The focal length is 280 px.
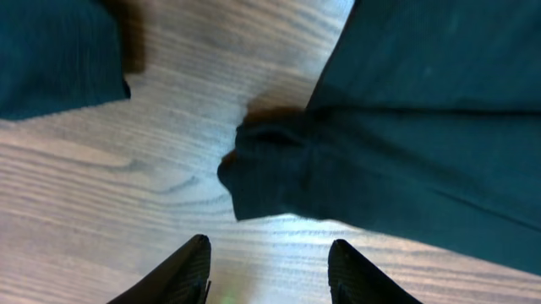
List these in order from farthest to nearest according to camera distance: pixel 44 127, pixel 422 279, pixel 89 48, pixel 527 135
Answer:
pixel 422 279 → pixel 44 127 → pixel 527 135 → pixel 89 48

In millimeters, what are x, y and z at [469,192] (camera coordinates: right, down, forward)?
(113, 23, 156)

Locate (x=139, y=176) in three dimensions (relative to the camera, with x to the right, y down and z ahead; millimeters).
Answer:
(-87, 16, 180)

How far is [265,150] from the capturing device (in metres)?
0.139

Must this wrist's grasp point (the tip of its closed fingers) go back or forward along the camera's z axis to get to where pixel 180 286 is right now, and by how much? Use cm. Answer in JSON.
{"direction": "back", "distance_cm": 2.8}

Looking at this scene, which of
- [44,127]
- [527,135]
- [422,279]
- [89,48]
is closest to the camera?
[89,48]

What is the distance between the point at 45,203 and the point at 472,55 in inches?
11.09

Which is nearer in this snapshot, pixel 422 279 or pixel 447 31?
pixel 447 31

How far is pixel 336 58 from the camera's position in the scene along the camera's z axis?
13.3 cm

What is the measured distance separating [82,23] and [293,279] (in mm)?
215

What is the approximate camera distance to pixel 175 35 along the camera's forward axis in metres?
0.135

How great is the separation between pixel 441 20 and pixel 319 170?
8.6 centimetres

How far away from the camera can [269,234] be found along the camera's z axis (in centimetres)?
19.9

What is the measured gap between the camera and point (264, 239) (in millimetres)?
202

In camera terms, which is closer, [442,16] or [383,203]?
[442,16]

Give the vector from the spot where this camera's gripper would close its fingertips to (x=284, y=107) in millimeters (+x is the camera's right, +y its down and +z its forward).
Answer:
(8, -58, 54)

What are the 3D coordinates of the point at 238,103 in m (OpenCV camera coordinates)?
(-0.018, -0.027, 0.150)

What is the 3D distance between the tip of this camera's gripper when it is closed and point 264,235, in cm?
10.8

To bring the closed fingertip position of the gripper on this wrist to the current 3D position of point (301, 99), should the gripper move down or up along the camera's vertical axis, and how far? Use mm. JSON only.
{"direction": "up", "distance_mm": 62}

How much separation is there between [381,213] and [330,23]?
0.107m

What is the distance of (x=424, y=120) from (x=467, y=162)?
0.037 m

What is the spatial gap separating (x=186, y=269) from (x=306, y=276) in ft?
0.562

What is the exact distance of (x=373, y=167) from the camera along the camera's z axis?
0.145 metres

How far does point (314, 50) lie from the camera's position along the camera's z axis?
5.26 inches

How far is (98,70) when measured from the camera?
0.393 ft

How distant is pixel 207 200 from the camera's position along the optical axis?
18.6 centimetres
